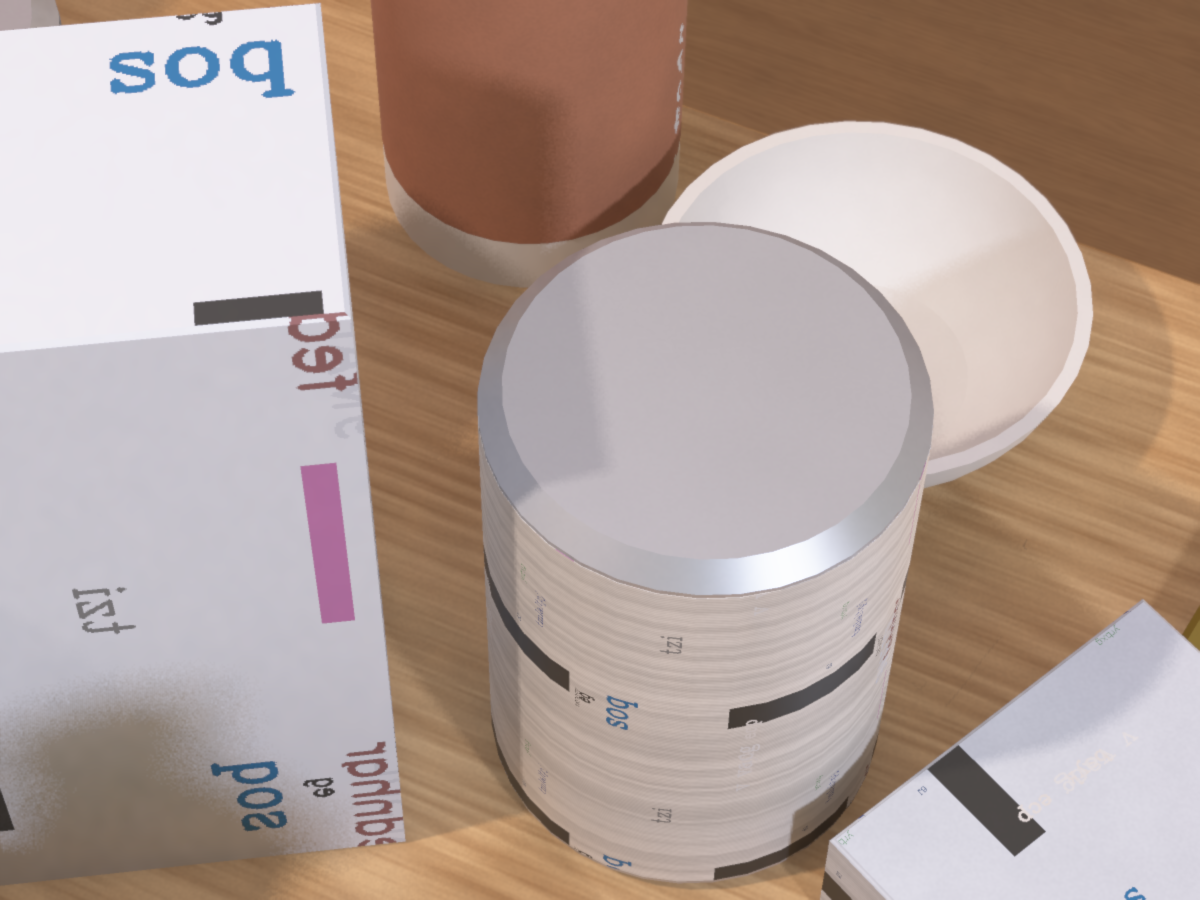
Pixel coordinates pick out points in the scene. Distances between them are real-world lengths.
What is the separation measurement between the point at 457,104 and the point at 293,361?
0.553ft

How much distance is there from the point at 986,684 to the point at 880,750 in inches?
1.02

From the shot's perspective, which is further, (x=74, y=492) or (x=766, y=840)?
(x=766, y=840)

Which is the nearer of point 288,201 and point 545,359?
point 288,201

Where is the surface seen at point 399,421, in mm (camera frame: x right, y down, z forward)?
(-41, -6, 596)

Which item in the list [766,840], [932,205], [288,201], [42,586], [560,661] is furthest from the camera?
[932,205]

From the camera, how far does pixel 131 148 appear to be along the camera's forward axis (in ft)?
1.387

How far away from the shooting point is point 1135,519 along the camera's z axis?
0.584 metres

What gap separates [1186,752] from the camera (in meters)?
0.521

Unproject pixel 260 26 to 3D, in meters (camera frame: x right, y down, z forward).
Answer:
(-0.051, -0.064, 0.436)

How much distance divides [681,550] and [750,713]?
0.045 meters

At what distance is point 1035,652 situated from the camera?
0.567 metres

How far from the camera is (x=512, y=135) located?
1.886 ft

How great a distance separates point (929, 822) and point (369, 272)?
0.182 metres

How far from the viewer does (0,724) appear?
0.487 meters

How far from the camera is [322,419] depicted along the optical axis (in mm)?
426

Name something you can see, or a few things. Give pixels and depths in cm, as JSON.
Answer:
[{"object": "can", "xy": [696, 543], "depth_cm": 45.0}]

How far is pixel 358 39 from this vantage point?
2.149 feet
